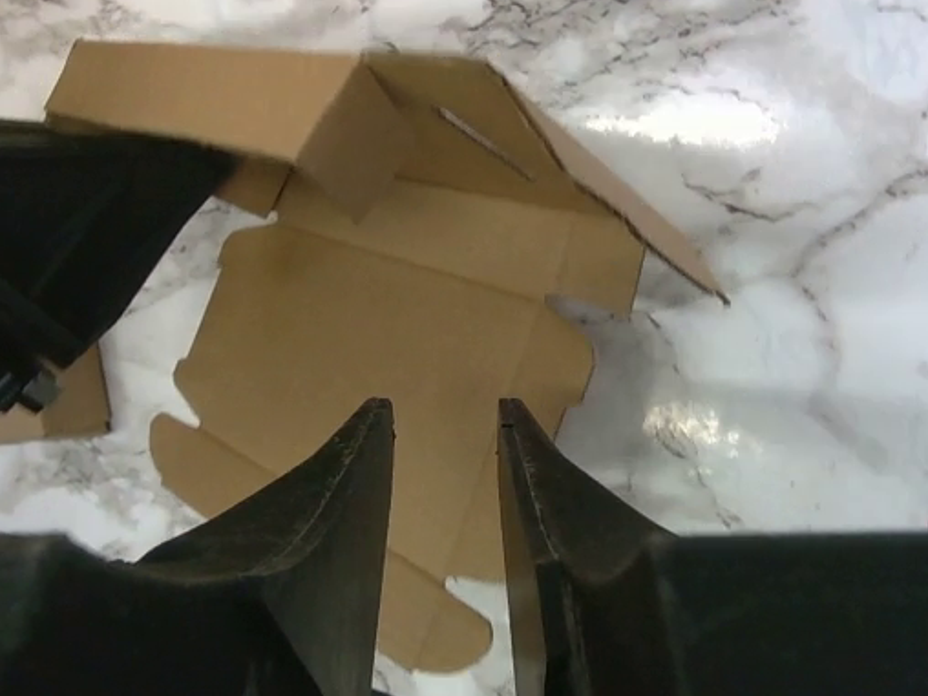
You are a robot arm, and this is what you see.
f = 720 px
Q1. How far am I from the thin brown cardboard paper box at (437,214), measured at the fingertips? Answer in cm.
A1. It measures 10.1cm.

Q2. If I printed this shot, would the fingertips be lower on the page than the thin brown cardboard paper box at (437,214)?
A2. Yes.

